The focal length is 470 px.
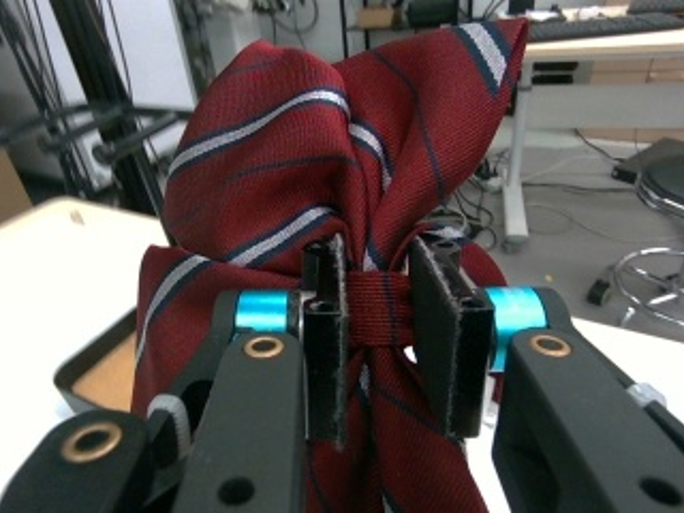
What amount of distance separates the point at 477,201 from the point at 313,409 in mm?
1848

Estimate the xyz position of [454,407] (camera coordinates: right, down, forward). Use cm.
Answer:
(1.8, 2.5, 7.7)

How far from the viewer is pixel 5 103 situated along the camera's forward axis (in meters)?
1.844

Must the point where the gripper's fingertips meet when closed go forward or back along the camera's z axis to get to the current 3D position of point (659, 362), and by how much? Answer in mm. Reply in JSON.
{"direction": "forward", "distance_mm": 229}

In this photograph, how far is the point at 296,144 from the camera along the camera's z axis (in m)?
0.095

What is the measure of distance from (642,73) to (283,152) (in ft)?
6.493

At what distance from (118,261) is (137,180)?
0.971 meters

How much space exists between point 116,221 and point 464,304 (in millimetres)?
598

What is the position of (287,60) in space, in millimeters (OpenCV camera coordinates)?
(-12, -42, 98)

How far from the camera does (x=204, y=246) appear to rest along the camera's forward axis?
98 millimetres

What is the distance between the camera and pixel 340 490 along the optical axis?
0.091 m

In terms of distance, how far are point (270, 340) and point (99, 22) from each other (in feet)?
4.325

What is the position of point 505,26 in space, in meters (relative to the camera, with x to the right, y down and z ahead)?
(0.033, -0.047, 0.095)

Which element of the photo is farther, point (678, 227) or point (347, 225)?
point (678, 227)

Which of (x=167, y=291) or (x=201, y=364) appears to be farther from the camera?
(x=167, y=291)

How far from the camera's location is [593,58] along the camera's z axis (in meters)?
1.155

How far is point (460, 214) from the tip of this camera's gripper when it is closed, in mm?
1705

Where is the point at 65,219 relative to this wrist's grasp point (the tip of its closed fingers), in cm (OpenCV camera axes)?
(-37.7, -5.6, 49.6)

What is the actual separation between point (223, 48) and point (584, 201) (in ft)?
6.764

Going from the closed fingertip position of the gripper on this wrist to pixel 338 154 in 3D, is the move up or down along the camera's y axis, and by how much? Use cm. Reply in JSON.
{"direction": "up", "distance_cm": 2.7}

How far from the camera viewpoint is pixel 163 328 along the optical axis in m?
0.095

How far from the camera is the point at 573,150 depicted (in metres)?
2.146

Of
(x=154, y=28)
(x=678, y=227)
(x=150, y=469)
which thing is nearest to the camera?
(x=150, y=469)

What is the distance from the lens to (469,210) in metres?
1.772

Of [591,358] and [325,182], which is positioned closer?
[591,358]

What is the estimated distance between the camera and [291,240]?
96 millimetres

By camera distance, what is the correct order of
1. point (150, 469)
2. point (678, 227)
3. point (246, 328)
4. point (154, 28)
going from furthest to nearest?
1. point (154, 28)
2. point (678, 227)
3. point (246, 328)
4. point (150, 469)
